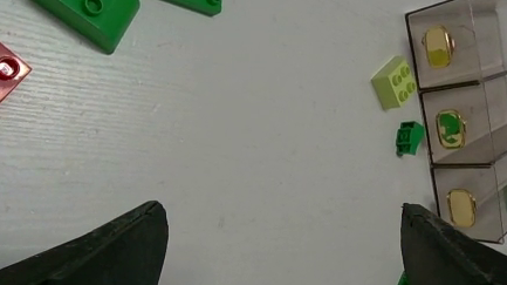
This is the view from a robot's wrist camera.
What's the distance from my viewpoint to the small green brick located at x=394, y=83?

16.0 inches.

The dark green lego located at x=409, y=136 — depth?

17.1 inches.

Looking at this frame, should the TCP go left to align with the dark green lego located at x=409, y=136? (yes/no)

No.

